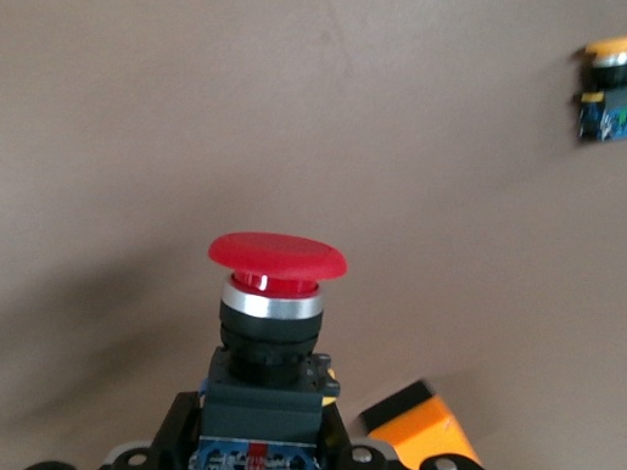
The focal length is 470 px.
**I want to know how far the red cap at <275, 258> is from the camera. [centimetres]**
11.9 centimeters

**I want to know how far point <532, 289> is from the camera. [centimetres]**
44.7 centimeters

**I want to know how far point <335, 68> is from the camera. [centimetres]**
37.5 centimeters

